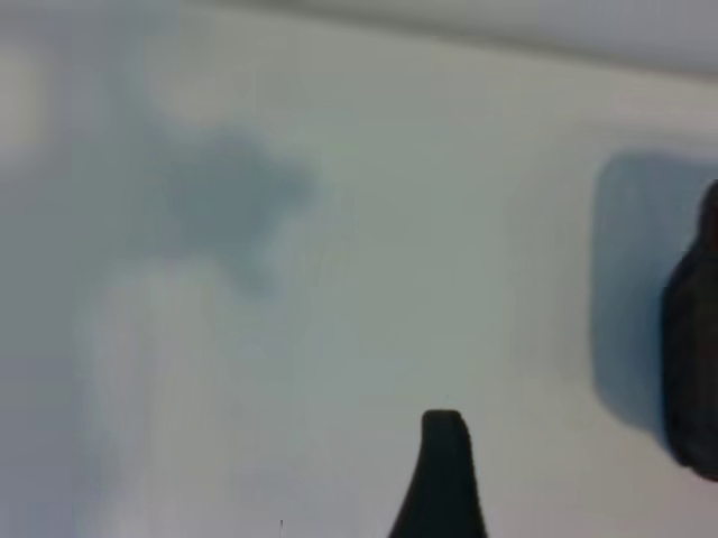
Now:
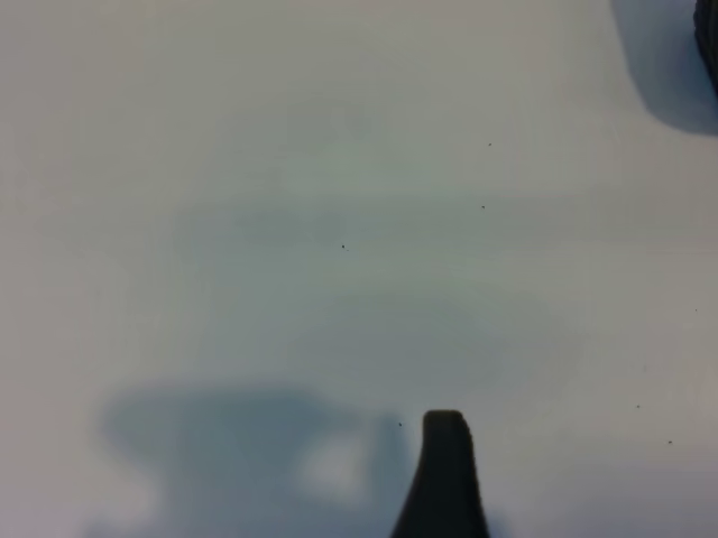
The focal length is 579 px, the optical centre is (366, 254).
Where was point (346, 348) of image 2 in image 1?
out of view
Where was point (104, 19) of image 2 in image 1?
[36, 159]
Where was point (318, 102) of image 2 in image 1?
[273, 334]
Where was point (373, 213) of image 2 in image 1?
[308, 487]
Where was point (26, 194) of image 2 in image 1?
out of view
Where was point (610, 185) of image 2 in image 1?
[526, 479]
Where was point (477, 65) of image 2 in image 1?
[439, 306]
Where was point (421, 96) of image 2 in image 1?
[378, 342]
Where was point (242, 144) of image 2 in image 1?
[187, 380]
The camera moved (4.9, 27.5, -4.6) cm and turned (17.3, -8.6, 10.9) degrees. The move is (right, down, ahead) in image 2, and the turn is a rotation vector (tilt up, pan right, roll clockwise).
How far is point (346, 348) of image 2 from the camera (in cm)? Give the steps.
Same point in image 1: out of view, so can't triangulate
Depth ~ 31.1 cm
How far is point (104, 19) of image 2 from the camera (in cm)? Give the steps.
Same point in image 1: (36, 159)
Lens distortion: small
With the camera's turn undone = (36, 159) rotated by (-17.3, 8.6, -10.9) degrees = (145, 388)
Shift in y = 388 - 19 = 369 px
Pixels from centre = 388 - 254 = 134 px
Depth = (focal length * move down - pixels from centre * move ahead) / shift = (579 * 27.5 - 134 * (-4.6)) / 369 = (15922.5 - (-616.4)) / 369 = 16538.9 / 369 = 44.8 cm
